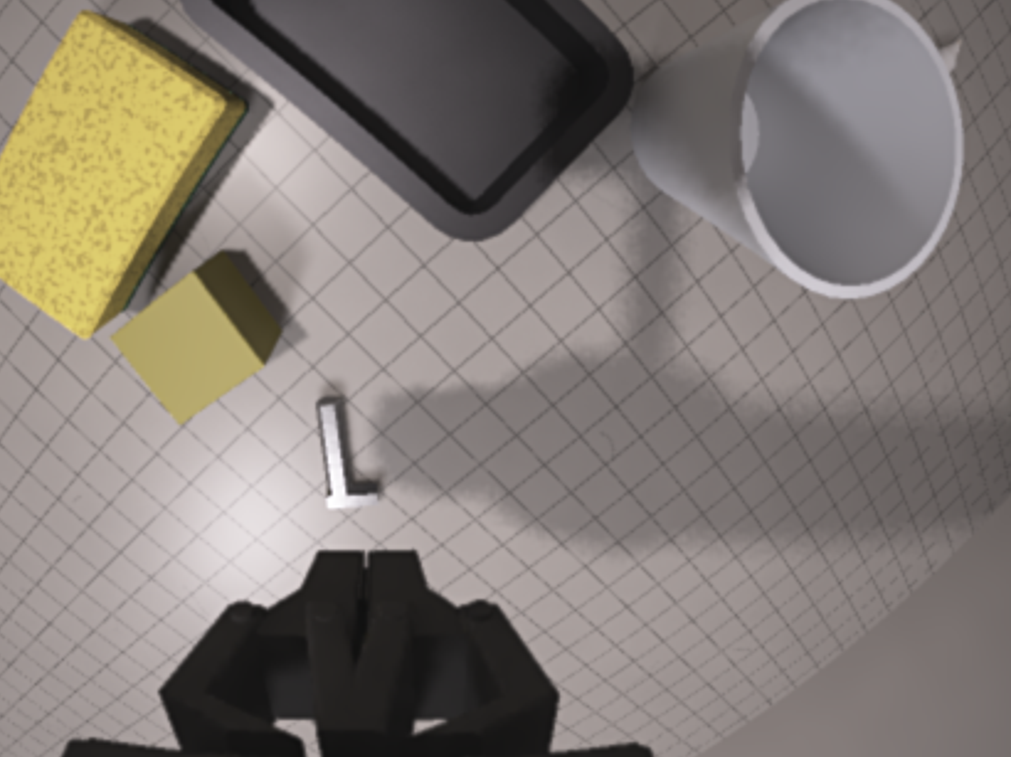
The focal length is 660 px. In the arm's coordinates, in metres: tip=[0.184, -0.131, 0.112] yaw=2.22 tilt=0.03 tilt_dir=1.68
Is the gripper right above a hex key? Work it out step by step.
Hex key: pixel (339, 459)
Where the gripper would land: (377, 400)
Offset right in the image ~ -0.015 m
Offset up in the image ~ -0.019 m
Image right, in the arm's axes = (cos(yaw), sin(yaw)) = (cos(2.22), sin(2.22)) = (-0.605, 0.797)
Image up, in the arm's axes = (-sin(yaw), cos(yaw)) = (-0.797, -0.605)
Move = offset right * image right + offset up * image up = -0.015 * (-0.605, 0.797) + (-0.019) * (-0.797, -0.605) = (0.024, 0.000) m
Target = tip + move = (0.184, -0.131) + (0.024, 0.000) = (0.208, -0.131) m
Distance to move = sqrt(0.024**2 + 0.000**2) = 0.024 m
Lined up (within 0.02 m)? 0.024 >= 0.02, so no
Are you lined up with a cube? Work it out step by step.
Cube: pixel (200, 339)
Where the gripper would land: (377, 400)
Offset right in the image ~ -0.051 m
Offset up in the image ~ 0.036 m
Image right, in the arm's axes = (cos(yaw), sin(yaw)) = (cos(2.22), sin(2.22)) = (-0.605, 0.797)
Image up, in the arm's axes = (-sin(yaw), cos(yaw)) = (-0.797, -0.605)
Move = offset right * image right + offset up * image up = -0.051 * (-0.605, 0.797) + 0.036 * (-0.797, -0.605) = (0.002, -0.062) m
Target = tip + move = (0.184, -0.131) + (0.002, -0.062) = (0.186, -0.193) m
Distance to move = sqrt(0.002**2 + (-0.062)**2) = 0.062 m
Lined up (within 0.02 m)? 0.062 >= 0.02, so no
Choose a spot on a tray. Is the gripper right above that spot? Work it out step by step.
Tray: pixel (408, 28)
Where the gripper would land: (377, 400)
Offset right in the image ~ 0.013 m
Offset up in the image ~ 0.127 m
Image right, in the arm's axes = (cos(yaw), sin(yaw)) = (cos(2.22), sin(2.22)) = (-0.605, 0.797)
Image up, in the arm's axes = (-sin(yaw), cos(yaw)) = (-0.797, -0.605)
Move = offset right * image right + offset up * image up = 0.013 * (-0.605, 0.797) + 0.127 * (-0.797, -0.605) = (-0.109, -0.066) m
Target = tip + move = (0.184, -0.131) + (-0.109, -0.066) = (0.075, -0.197) m
Distance to move = sqrt((-0.109)**2 + (-0.066)**2) = 0.127 m
Lined up (within 0.02 m)? 0.127 >= 0.02, so no
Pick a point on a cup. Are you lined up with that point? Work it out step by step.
Cup: pixel (812, 139)
Where the gripper would land: (377, 400)
Offset right in the image ~ 0.139 m
Offset up in the image ~ 0.099 m
Image right, in the arm's axes = (cos(yaw), sin(yaw)) = (cos(2.22), sin(2.22)) = (-0.605, 0.797)
Image up, in the arm's axes = (-sin(yaw), cos(yaw)) = (-0.797, -0.605)
Move = offset right * image right + offset up * image up = 0.139 * (-0.605, 0.797) + 0.099 * (-0.797, -0.605) = (-0.163, 0.051) m
Target = tip + move = (0.184, -0.131) + (-0.163, 0.051) = (0.021, -0.080) m
Distance to move = sqrt((-0.163)**2 + 0.051**2) = 0.171 m
Lined up (within 0.02 m)? 0.171 >= 0.02, so no
